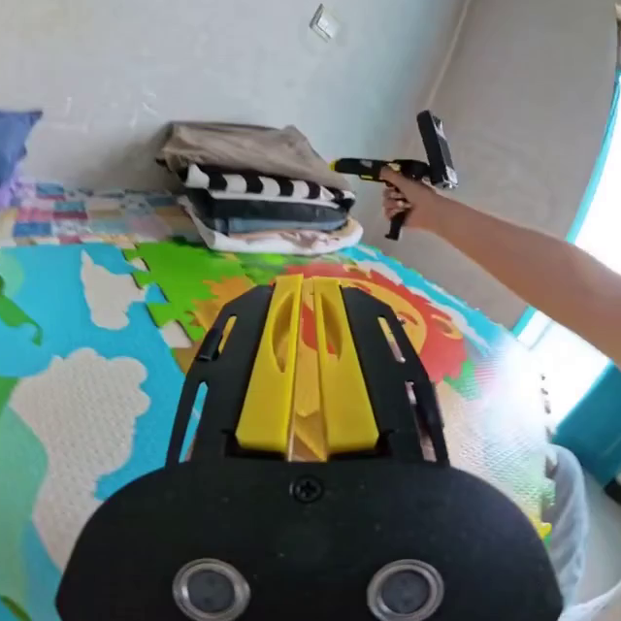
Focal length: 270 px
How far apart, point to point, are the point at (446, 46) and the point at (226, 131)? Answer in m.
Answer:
roughly 1.754 m
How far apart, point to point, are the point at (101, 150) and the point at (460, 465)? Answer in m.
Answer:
roughly 1.002 m
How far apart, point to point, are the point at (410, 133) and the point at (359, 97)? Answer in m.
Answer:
roughly 0.664 m
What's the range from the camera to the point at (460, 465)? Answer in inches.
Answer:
roughly 10.7 in
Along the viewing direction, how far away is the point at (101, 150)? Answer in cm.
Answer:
roughly 53.2 cm
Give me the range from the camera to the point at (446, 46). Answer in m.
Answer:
roughly 1.121 m
